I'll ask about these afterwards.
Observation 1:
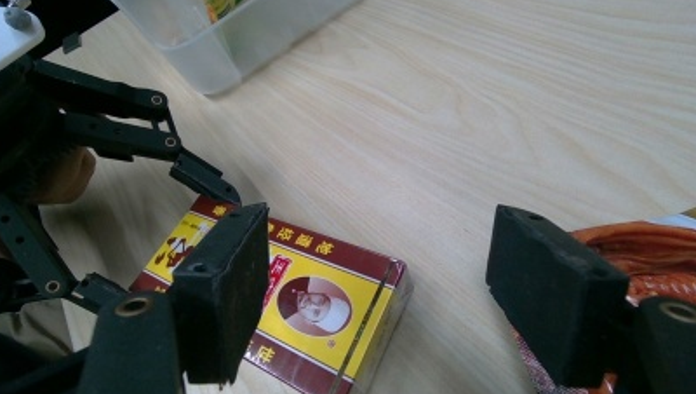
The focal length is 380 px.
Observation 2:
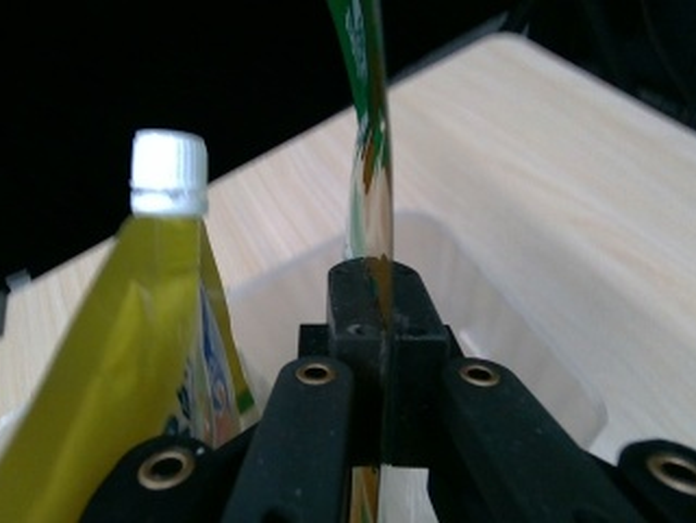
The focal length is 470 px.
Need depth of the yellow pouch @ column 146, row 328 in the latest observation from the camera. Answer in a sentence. The depth at the yellow pouch @ column 146, row 328 in the latest observation is 103 millimetres.
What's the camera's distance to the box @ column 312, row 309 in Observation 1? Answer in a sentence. Along the camera's viewing axis, the box @ column 312, row 309 in Observation 1 is 146 millimetres out.
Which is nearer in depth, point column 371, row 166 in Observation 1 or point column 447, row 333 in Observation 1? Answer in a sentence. Looking at point column 371, row 166 in Observation 1 and point column 447, row 333 in Observation 1, what sits nearer the lens is point column 447, row 333 in Observation 1.
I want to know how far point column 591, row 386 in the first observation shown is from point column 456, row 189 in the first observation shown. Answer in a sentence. The vector from point column 591, row 386 in the first observation shown to point column 456, row 189 in the first observation shown has a length of 123 millimetres.
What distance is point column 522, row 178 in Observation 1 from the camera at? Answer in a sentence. The camera is separated from point column 522, row 178 in Observation 1 by 182 millimetres.
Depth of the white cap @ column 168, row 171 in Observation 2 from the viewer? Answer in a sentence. The camera's distance to the white cap @ column 168, row 171 in Observation 2 comes out to 121 millimetres.
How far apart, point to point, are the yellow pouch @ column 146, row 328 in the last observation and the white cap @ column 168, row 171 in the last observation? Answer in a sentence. The white cap @ column 168, row 171 in the last observation lies at a distance from the yellow pouch @ column 146, row 328 in the last observation of about 43 millimetres.
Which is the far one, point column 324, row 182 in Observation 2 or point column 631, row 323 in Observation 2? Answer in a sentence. Of point column 324, row 182 in Observation 2 and point column 631, row 323 in Observation 2, the one farther from the camera is point column 324, row 182 in Observation 2.
